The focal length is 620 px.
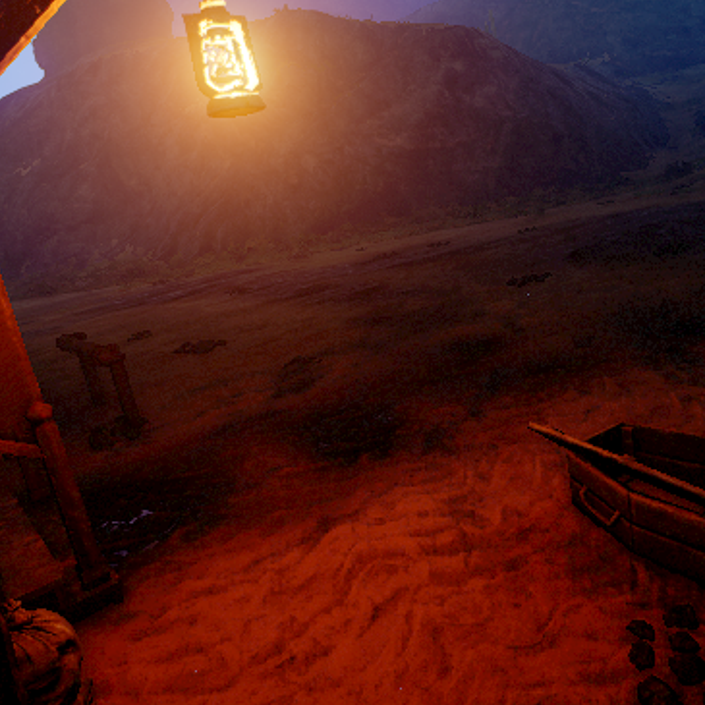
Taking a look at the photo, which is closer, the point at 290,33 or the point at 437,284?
the point at 437,284

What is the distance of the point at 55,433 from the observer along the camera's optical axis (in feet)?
11.3

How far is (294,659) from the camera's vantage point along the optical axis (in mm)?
2877

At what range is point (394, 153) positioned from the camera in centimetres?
2901

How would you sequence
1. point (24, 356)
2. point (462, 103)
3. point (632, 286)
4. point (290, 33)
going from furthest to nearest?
point (290, 33), point (462, 103), point (632, 286), point (24, 356)

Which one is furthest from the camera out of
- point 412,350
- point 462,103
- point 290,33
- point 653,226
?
point 290,33

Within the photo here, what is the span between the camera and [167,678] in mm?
2953

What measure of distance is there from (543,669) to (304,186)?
91.6 ft

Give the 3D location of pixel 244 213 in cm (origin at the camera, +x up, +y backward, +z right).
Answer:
(635, -2854, -473)

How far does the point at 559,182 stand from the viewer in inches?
1070

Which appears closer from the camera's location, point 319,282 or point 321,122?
point 319,282

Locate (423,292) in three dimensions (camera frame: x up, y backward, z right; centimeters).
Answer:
(109, -1101, 133)

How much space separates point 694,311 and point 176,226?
28.3 m

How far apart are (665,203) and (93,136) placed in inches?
1366

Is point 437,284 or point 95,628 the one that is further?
point 437,284

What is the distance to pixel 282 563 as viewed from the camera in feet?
11.9

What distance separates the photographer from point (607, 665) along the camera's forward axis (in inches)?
93.7

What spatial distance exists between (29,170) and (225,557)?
138 ft

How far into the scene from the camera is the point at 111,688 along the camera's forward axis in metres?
3.00

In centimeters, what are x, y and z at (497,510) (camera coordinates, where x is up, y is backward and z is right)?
(-93, -361, 87)

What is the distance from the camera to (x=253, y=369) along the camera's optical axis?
26.4ft

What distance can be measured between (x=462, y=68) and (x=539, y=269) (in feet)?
76.3

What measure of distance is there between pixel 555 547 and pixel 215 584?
1884 millimetres
